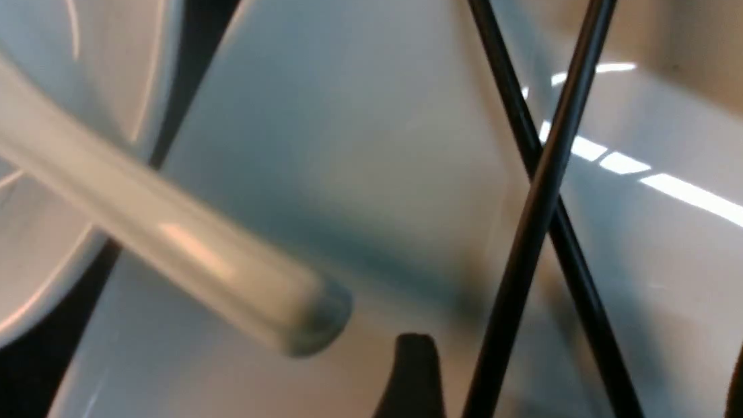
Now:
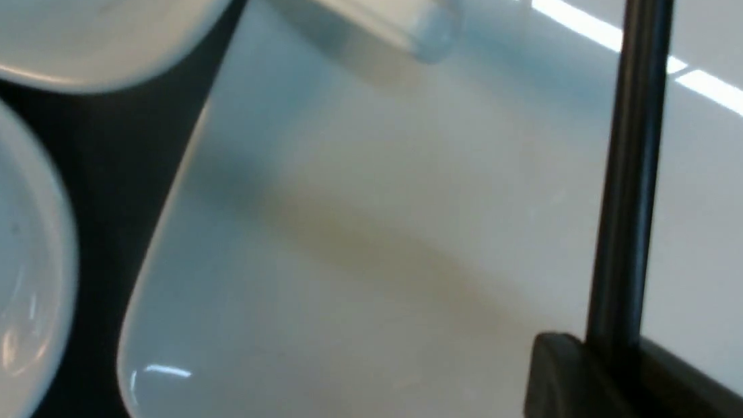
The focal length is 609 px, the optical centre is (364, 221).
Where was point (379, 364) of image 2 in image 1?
out of view
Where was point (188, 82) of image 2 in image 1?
[75, 302]
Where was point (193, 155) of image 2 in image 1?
[76, 391]
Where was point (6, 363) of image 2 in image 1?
out of view
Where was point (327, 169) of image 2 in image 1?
[235, 394]
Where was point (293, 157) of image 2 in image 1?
[195, 383]
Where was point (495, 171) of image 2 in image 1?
hidden
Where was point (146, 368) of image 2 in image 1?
out of view
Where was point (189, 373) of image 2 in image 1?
out of view
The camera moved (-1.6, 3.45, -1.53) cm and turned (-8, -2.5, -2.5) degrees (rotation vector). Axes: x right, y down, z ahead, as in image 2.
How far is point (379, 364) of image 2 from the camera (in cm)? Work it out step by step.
Same point in image 1: out of view, so can't triangulate
Estimated depth: about 18.4 cm
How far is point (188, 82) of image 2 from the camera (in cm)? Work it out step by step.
Same point in image 1: (75, 302)
Lens distortion: small
With the camera's turn undone = (75, 302) rotated by (8, 2.5, 2.5) degrees = (108, 204)
Disparity in y = 204 - 82 = 122 px
Pixels from centre = 204 - 221 = -17 px
Depth = (focal length * move down - pixels from centre * move ahead) / disparity = (609 * 3.45 - (-17) * (-1.53)) / 122 = (2101.05 - 26.01) / 122 = 2075.04 / 122 = 17.0 cm
